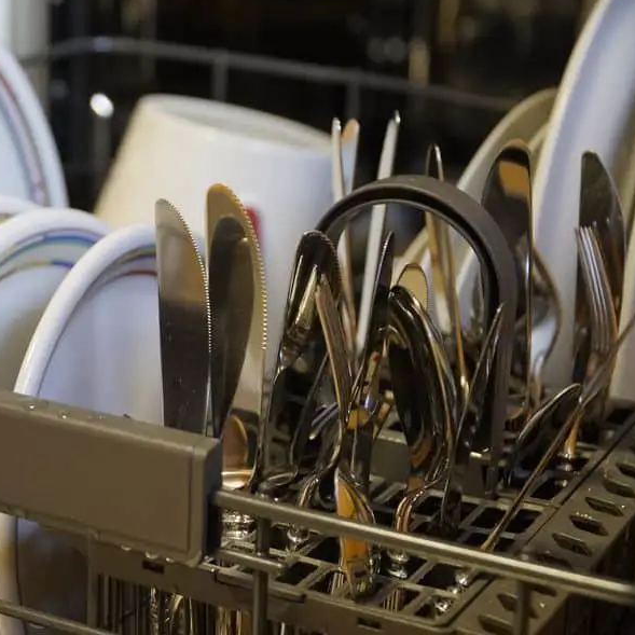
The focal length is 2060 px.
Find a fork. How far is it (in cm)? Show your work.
Pixel: (595, 330)
Endpoints: (576, 457), (595, 231)
Span in the image = √((595 - 576)² + (457 - 231)²) = 227 px
True span ≈ 9.6 cm
Depth = focal length × true span / span in the image = 2060 × 9.6 / 227 = 87.1 cm
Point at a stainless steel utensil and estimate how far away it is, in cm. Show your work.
Pixel: (364, 435)
Endpoints: (348, 590), (390, 234)
Span in the image = √((390 - 348)² + (590 - 234)²) = 358 px
True span ≈ 13.7 cm
Depth = focal length × true span / span in the image = 2060 × 13.7 / 358 = 78.8 cm
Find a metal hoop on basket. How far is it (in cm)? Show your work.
Pixel: (485, 254)
Endpoints: (405, 177), (494, 492)
Span in the image = √((494 - 405)² + (492 - 177)²) = 327 px
True span ≈ 12.7 cm
Depth = focal length × true span / span in the image = 2060 × 12.7 / 327 = 80.0 cm
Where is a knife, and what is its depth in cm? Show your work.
Pixel: (522, 245)
Endpoints: (509, 143), (528, 415)
Span in the image = √((528 - 509)² + (415 - 143)²) = 273 px
True span ≈ 11.5 cm
Depth = focal length × true span / span in the image = 2060 × 11.5 / 273 = 86.8 cm
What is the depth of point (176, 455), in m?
0.706
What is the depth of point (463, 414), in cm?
81.4
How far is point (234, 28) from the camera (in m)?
1.274
